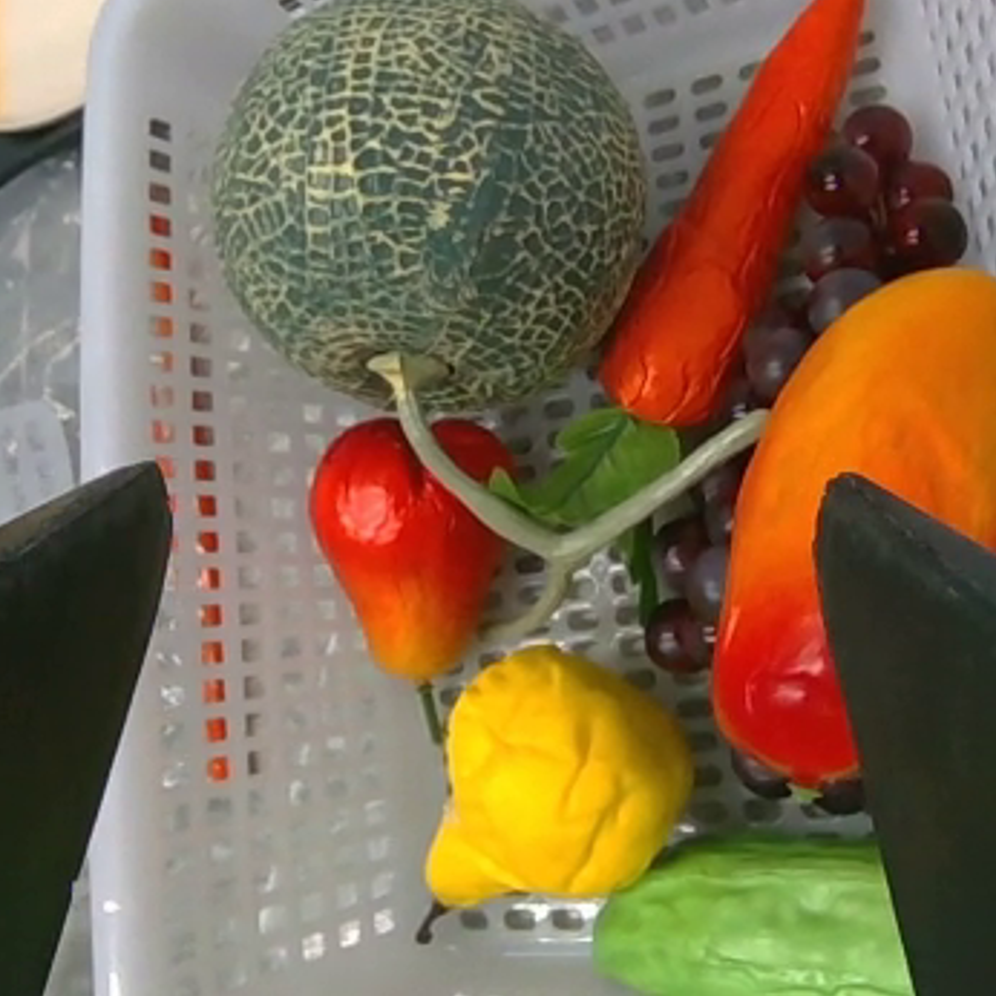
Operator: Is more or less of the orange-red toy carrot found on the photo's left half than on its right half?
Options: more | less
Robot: less
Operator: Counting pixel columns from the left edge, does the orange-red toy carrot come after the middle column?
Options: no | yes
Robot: yes
